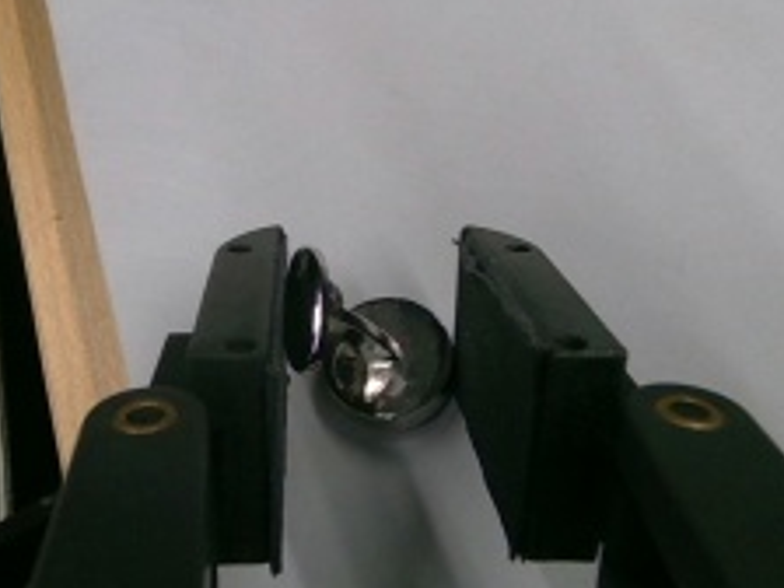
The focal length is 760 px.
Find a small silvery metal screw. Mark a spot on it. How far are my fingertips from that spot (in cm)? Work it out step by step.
Where the fingertips would meet: pixel (370, 282), depth ≈ 11.2 cm
Small silvery metal screw: pixel (376, 348), depth ≈ 8.9 cm
Forward = object depth − fingertip depth = 8.9 − 11.2 = -2.3 cm
Right of the fingertips ≈ -0.1 cm
Down from the fingertips ≈ 0.6 cm
Distance = √(forward² + right² + down²) = √((-2.3)² + (-0.1)² + 0.6²) = 2.4 cm
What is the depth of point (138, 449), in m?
0.061
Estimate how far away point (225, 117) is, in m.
0.134
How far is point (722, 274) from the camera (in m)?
0.115
